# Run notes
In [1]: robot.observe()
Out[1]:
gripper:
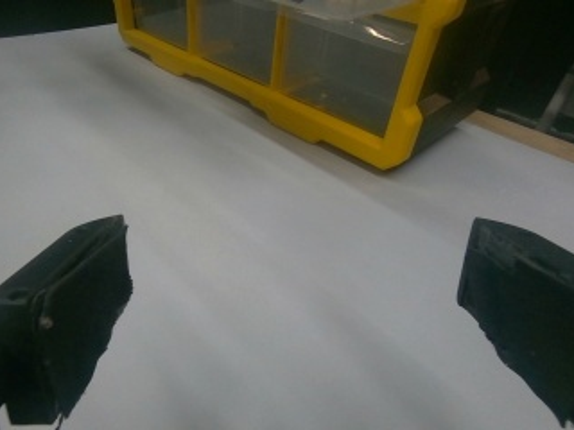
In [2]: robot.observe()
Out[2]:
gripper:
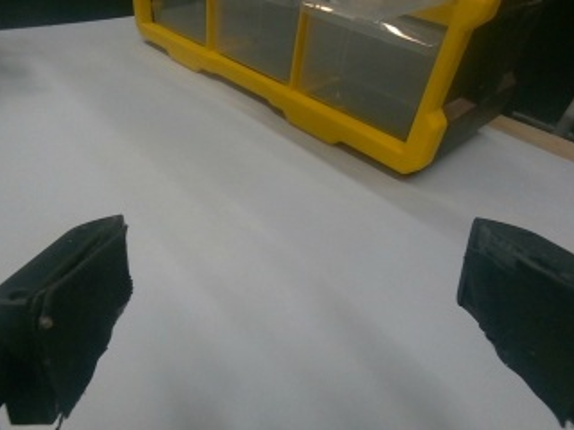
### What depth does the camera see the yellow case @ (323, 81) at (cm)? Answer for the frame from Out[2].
32.4cm

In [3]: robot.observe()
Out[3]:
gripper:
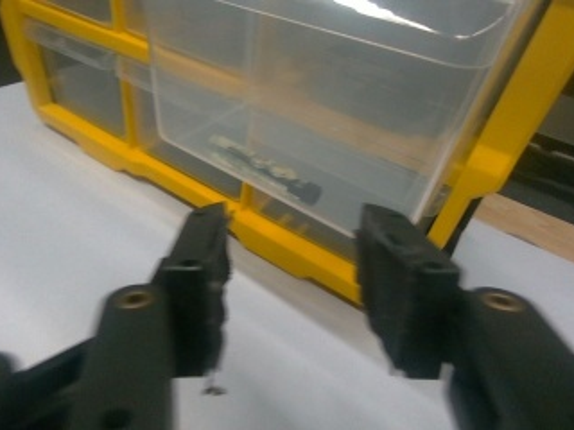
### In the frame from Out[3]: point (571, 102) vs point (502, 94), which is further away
point (571, 102)

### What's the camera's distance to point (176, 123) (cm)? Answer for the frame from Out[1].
34.3cm

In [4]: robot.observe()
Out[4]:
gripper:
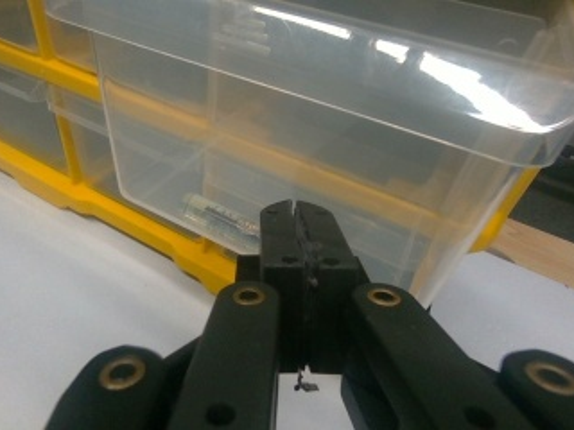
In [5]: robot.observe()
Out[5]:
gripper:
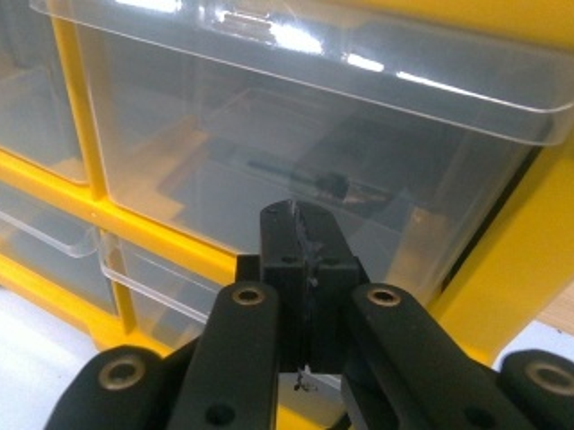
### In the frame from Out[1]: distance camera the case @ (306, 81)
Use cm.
32.8cm

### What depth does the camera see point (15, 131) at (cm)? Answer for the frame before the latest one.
29.0cm

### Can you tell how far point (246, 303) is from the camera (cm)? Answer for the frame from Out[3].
25.3cm

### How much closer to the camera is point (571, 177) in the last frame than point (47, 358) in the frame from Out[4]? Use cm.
13.7cm

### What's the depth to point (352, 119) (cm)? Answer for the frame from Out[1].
31.4cm

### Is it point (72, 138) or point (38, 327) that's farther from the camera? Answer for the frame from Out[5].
point (38, 327)

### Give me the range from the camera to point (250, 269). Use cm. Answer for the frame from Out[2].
21.5cm

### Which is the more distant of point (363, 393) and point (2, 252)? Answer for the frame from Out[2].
point (2, 252)

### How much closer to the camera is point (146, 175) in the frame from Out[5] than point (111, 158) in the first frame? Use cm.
16.6cm

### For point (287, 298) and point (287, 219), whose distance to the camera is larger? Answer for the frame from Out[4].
point (287, 219)

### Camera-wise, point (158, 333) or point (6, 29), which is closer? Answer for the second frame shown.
point (158, 333)

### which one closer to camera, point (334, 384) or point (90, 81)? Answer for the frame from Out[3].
point (334, 384)

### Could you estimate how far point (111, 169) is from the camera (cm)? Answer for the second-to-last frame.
26.0cm

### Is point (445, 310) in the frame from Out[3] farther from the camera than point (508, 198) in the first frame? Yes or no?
no

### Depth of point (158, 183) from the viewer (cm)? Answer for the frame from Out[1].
27.0cm

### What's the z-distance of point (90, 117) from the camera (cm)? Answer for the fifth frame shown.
11.9cm

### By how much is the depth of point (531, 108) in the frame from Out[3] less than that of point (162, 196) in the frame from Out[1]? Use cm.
10.1cm

